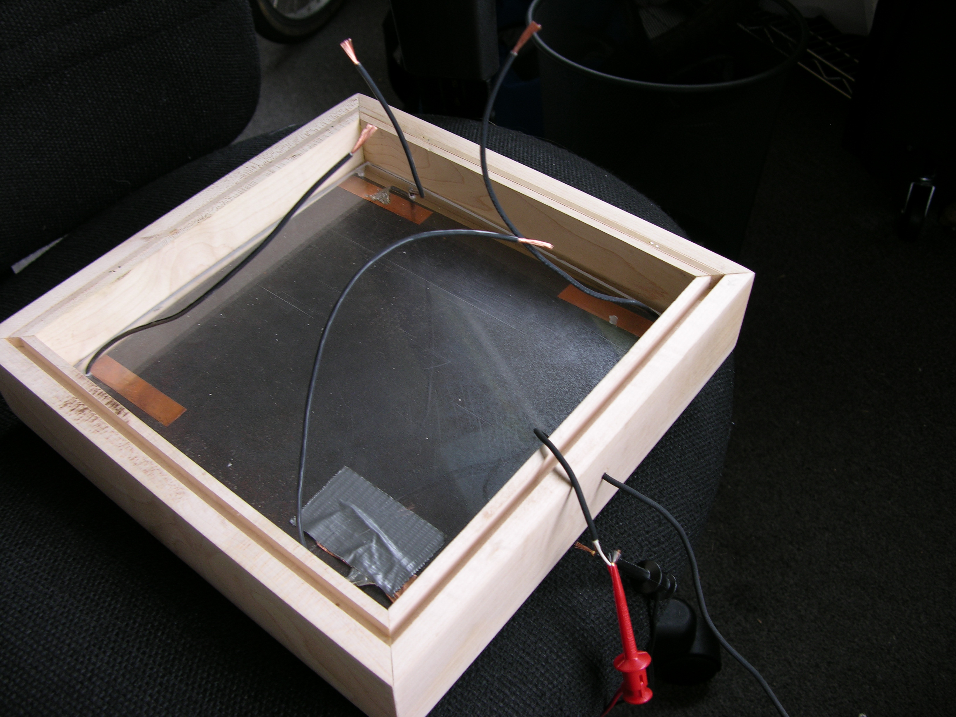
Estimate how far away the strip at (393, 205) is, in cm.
60.7
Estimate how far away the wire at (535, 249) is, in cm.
49.1
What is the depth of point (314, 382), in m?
0.45
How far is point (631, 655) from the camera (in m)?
0.39
